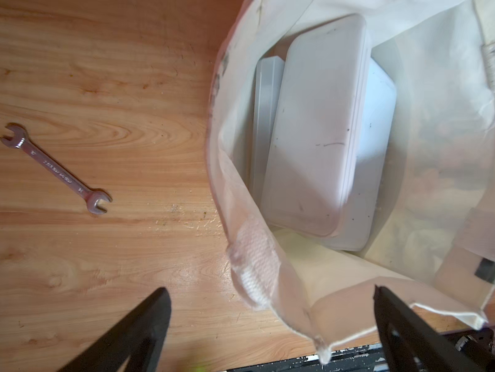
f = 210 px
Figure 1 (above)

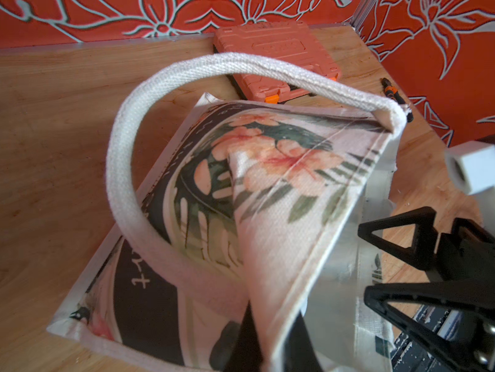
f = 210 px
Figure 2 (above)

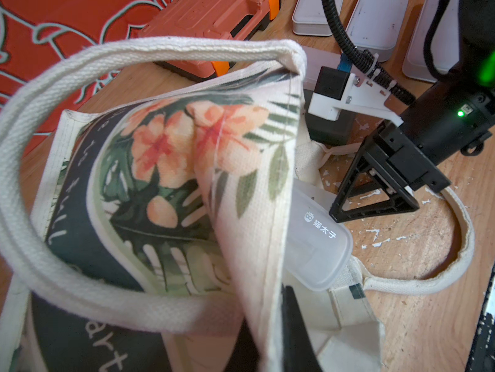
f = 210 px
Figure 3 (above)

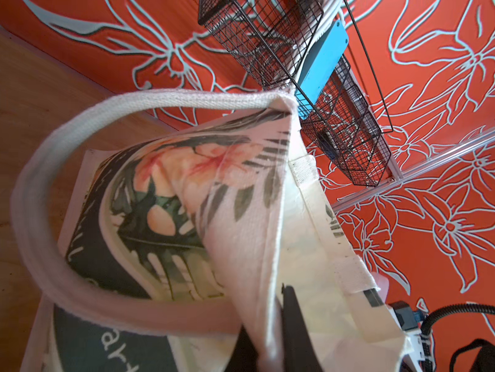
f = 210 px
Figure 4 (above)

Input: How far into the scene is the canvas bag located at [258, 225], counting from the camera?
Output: 87 millimeters
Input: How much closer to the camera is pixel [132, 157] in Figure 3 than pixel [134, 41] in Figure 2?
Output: 351 millimeters
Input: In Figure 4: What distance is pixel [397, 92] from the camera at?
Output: 515 millimeters
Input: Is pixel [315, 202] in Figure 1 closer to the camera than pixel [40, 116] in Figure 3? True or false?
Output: false
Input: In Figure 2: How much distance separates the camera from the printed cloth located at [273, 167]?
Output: 104 millimeters
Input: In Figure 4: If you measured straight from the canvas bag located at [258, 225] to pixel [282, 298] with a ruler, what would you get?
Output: 27 millimeters
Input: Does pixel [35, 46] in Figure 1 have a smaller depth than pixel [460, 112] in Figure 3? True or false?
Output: false
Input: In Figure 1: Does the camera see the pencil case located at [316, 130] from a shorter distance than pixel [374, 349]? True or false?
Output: true
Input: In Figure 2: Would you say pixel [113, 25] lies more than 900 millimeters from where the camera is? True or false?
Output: false
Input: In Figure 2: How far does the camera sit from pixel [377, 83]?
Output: 604 millimeters
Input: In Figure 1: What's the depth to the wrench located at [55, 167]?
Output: 313 millimeters
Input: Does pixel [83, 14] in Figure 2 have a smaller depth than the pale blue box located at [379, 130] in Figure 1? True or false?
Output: false
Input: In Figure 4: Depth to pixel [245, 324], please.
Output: 71 millimeters
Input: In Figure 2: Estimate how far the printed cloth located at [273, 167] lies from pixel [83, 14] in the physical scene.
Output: 525 millimeters
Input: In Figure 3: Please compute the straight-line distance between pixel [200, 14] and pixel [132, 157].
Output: 426 millimeters
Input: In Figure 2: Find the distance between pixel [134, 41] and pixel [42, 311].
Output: 465 millimeters
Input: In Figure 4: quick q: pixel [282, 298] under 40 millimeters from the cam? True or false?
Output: false
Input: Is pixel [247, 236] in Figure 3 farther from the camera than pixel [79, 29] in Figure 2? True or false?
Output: false
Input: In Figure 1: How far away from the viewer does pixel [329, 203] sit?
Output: 196 millimeters
